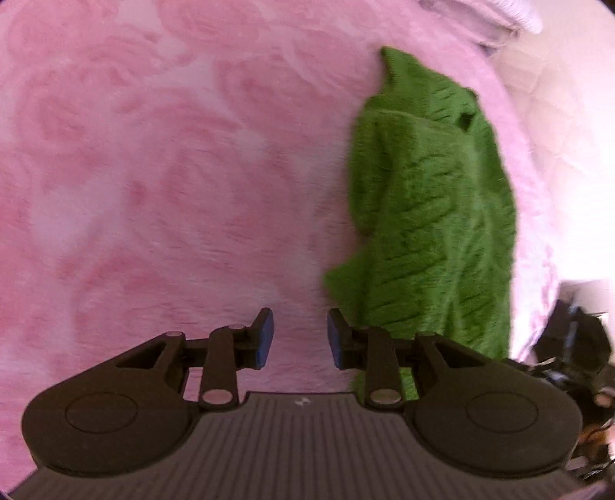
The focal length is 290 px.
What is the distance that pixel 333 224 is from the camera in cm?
20.1

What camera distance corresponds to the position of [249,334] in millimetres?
103

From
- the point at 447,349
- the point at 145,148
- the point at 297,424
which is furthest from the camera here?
the point at 145,148

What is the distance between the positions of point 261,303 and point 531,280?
0.51 metres

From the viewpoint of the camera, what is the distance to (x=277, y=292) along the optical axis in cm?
16.9

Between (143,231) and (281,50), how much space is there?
195 mm

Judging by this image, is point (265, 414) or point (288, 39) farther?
point (288, 39)

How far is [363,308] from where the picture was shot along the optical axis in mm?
179

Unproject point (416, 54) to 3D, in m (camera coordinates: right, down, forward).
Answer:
(0.184, -0.305, 0.352)

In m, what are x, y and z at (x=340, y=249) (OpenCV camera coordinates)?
(0.029, 0.001, 0.199)

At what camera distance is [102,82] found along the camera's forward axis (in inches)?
5.19

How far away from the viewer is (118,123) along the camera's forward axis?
0.448 feet

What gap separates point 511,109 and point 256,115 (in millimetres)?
851

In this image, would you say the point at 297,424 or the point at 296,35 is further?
the point at 296,35

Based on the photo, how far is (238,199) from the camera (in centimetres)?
16.8

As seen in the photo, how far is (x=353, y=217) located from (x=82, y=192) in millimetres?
179

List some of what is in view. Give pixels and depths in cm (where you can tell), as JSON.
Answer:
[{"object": "green knitted garment", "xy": [430, 207]}, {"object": "pink fluffy blanket", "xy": [153, 173], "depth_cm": 14.4}]

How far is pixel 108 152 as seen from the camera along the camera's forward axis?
0.13 m
